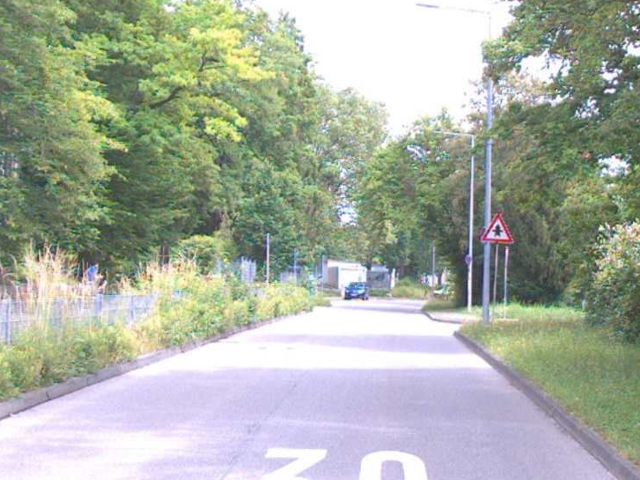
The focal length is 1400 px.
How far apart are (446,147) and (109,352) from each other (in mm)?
57230

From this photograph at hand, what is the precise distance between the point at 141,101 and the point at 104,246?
18.6 ft

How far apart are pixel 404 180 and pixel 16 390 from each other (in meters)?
64.6

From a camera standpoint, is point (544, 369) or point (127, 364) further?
point (127, 364)

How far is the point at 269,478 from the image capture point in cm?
1020

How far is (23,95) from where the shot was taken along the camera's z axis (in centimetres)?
3716

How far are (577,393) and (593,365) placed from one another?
3315 millimetres

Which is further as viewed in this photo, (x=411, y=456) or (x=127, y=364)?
(x=127, y=364)

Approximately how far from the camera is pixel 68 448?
11.9m

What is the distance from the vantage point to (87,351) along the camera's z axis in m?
18.5

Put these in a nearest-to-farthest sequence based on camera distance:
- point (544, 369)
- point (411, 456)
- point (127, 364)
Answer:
point (411, 456) < point (544, 369) < point (127, 364)

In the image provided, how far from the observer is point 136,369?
20.7 metres

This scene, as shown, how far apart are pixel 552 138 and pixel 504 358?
6.50 meters

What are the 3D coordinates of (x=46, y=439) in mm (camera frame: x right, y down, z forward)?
(-2389, 1672, 12533)

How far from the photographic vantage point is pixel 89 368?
715 inches

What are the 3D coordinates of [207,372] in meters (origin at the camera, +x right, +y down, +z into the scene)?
(-1.64, 1.85, 20.68)

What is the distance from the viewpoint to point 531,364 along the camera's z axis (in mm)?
19022

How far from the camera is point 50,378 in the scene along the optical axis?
1632 cm

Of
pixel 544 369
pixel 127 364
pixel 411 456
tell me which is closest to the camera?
pixel 411 456

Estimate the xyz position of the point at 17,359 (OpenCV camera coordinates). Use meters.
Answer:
(-3.23, 1.23, 15.39)

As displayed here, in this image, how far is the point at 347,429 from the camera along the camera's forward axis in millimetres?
13465

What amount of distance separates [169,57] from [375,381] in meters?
32.7
